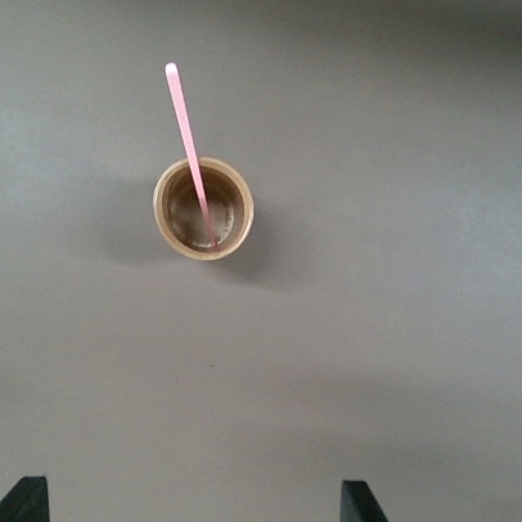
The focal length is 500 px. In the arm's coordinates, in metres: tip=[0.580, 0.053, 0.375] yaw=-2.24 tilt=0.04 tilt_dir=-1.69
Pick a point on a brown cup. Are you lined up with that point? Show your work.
Brown cup: at (181, 208)
Where the gripper would land: (207, 332)
Gap right in the picture ~ -0.023 m
Gap up in the picture ~ 0.129 m
Picture right, in the arm's axes = (cos(yaw), sin(yaw)) = (cos(-2.24), sin(-2.24)) = (-0.620, -0.784)
Picture up, in the arm's axes = (-sin(yaw), cos(yaw)) = (0.784, -0.620)
Move = gap right * picture right + gap up * picture up = -0.023 * (-0.620, -0.784) + 0.129 * (0.784, -0.620) = (0.115, -0.062) m
New position = tip + move = (0.580, 0.053) + (0.115, -0.062) = (0.695, -0.009) m
Distance to move = sqrt(0.115**2 + (-0.062)**2) = 0.131 m
Lined up (within 0.02 m)? 0.131 >= 0.02, so no
